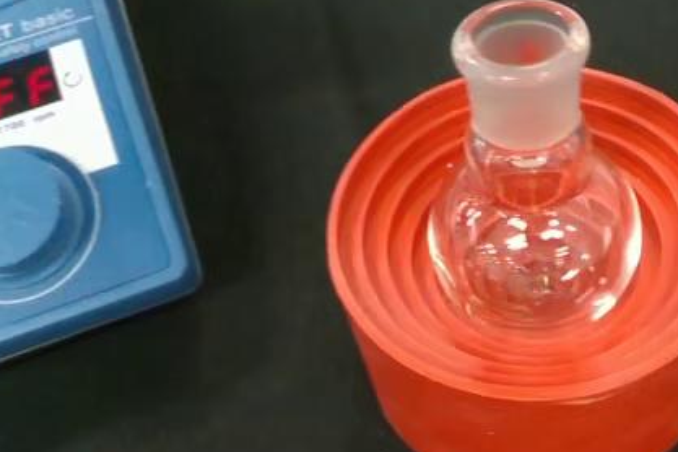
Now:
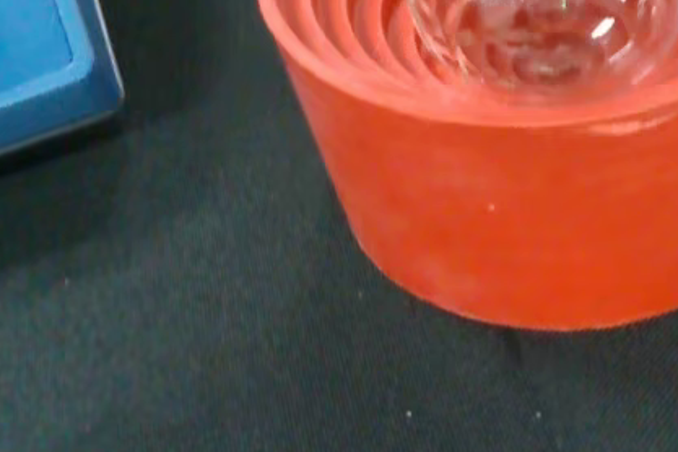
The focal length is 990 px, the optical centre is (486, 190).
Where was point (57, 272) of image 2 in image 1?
[155, 425]
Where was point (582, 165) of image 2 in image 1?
[555, 418]
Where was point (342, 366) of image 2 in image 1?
out of view
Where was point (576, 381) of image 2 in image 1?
out of view
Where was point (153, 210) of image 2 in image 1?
[225, 373]
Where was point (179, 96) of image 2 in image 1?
[239, 268]
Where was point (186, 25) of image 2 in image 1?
[239, 199]
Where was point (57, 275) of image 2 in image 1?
[155, 427]
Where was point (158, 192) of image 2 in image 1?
[228, 357]
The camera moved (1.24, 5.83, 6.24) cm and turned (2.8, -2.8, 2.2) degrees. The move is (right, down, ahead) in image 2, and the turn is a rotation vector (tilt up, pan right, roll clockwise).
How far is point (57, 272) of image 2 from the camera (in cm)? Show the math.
In image 1: (155, 425)
Lens distortion: small
Without the rotation = (155, 425) rotated by (-2.8, 2.8, -2.2) degrees = (214, 485)
Parallax in y = 485 − 272 = 213 px
Pixels from centre = 485 − 190 = 295 px
Depth = (focal length × move down − pixels from centre × move ahead) ÷ parallax = (990 × 5.83 − 295 × 6.24) ÷ 213 = (5771.7 − 1840.8) ÷ 213 = 3930.9 ÷ 213 = 18.5 cm
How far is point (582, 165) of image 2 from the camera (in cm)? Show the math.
In image 1: (555, 418)
Lens distortion: small
Without the rotation = (555, 418) rotated by (-2.8, 2.8, -2.2) degrees = (615, 467)
Parallax in y = 467 − 165 = 302 px
Pixels from centre = 467 − 190 = 277 px
Depth = (focal length × move down − pixels from centre × move ahead) ÷ parallax = (990 × 5.83 − 277 × 6.24) ÷ 302 = (5771.7 − 1728.48) ÷ 302 = 4043.22 ÷ 302 = 13.4 cm
